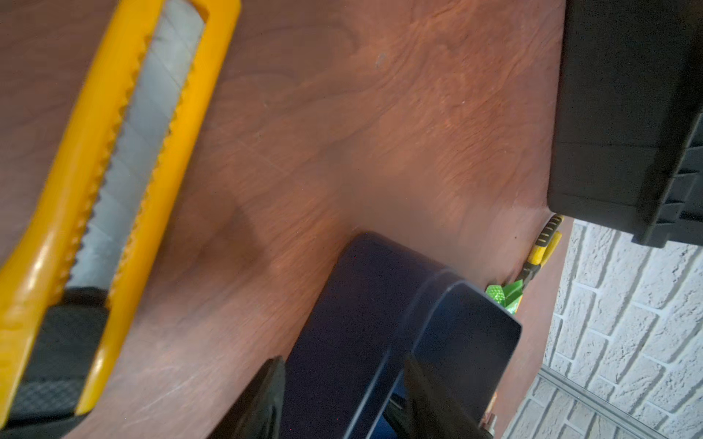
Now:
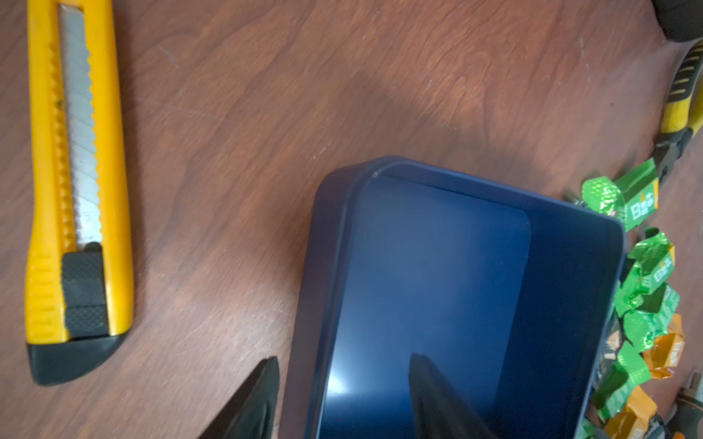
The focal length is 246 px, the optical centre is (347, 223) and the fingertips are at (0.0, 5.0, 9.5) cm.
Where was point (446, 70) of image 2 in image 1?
[452, 187]
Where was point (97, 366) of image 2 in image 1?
out of view
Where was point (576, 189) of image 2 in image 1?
[484, 288]
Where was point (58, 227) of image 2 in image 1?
[56, 268]
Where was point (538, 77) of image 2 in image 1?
[492, 209]
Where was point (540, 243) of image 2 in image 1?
[474, 328]
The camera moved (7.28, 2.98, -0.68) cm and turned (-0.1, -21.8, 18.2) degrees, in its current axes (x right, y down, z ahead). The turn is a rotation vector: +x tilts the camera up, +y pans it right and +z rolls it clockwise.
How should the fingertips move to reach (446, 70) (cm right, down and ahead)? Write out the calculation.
In image 1: (452, 187)
Lens distortion: small
Without the rotation = (452, 187) rotated by (0.1, 21.8, -18.2) degrees = (566, 119)
Shift in x = 566 - 446 = 120 px
Pixels from centre = 566 - 347 = 219 px
Depth = (focal length × move right - pixels from centre × move ahead) / shift = (246 × 7.28 - 219 × (-0.68)) / 120 = (1790.88 - (-148.92)) / 120 = 1939.8 / 120 = 16.2 cm
Right of the camera ≈ 6.5 cm
Down from the camera ≈ -9.5 cm
From the fingertips = (right, down, depth) - fingertips = (6.5, -9.5, 16.2) - (0.0, 5.0, 9.5) = (6.5, -14.5, 6.7) cm
Between the fingers? no
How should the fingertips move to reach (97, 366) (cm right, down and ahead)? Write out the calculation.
In image 1: out of view, so can't triangulate
Depth ≈ 10.9 cm
Right of the camera ≈ -11.1 cm
Down from the camera ≈ 6.0 cm
From the fingertips = (right, down, depth) - fingertips = (-11.1, 6.0, 10.9) - (0.0, 5.0, 9.5) = (-11.1, 1.0, 1.4) cm
Between the fingers? no
